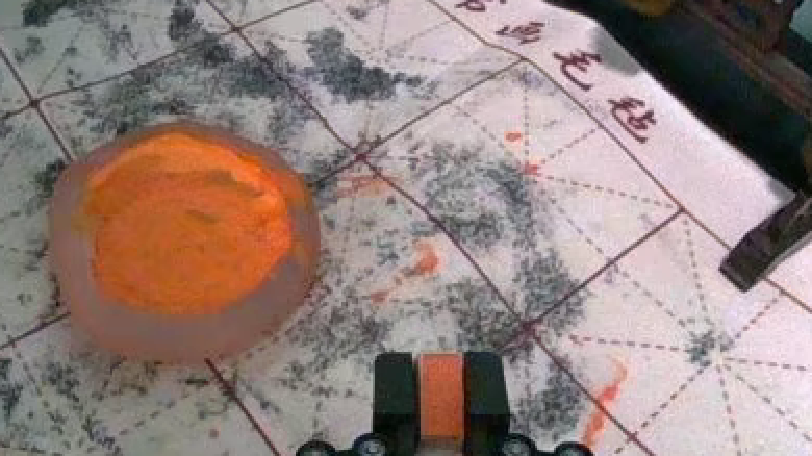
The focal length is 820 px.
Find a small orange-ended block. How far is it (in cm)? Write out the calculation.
Pixel: (438, 369)
Endpoints: (440, 355), (440, 438)
Span in the image = 438 - 355 = 83 px
Actual span ≈ 1.5 cm
Depth = focal length × actual span / span in the image = 820 × 1.5 / 83 = 14.8 cm
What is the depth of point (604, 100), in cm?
38.0
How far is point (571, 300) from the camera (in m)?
0.31
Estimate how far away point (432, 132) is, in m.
0.35
